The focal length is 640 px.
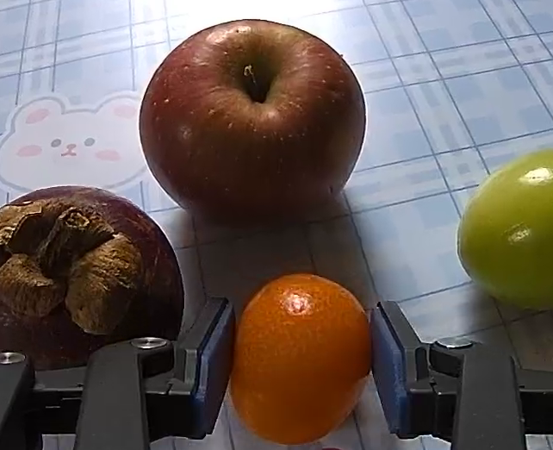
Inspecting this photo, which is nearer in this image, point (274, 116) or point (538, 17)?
point (274, 116)

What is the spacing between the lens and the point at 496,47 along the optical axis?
0.248 metres

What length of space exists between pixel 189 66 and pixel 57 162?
0.282 ft

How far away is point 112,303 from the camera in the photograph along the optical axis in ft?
0.469

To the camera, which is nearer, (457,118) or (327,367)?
(327,367)

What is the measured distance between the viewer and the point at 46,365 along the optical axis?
5.76 inches

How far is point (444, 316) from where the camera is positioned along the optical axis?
189 millimetres

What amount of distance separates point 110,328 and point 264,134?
0.063m

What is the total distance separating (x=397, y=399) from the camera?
0.352 feet

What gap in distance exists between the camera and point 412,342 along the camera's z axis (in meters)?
0.119

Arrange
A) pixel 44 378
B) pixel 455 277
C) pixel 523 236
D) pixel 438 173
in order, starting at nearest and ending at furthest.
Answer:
pixel 44 378 → pixel 523 236 → pixel 455 277 → pixel 438 173

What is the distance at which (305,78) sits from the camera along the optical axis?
0.560 ft

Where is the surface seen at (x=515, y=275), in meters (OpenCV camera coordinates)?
(0.065, 0.015, 0.168)

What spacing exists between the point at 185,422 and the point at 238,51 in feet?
0.352

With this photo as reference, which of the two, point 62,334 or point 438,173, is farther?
point 438,173

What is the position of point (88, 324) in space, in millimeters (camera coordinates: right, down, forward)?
(-43, 23, 142)

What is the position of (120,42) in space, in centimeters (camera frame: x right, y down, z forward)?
(-6.8, -7.7, 26.3)

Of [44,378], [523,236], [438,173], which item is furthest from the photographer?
[438,173]

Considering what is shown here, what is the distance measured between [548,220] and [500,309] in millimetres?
40

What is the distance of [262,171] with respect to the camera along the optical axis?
0.169m

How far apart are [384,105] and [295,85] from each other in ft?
0.244

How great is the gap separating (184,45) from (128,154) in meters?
0.065

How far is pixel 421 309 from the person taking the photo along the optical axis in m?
0.191
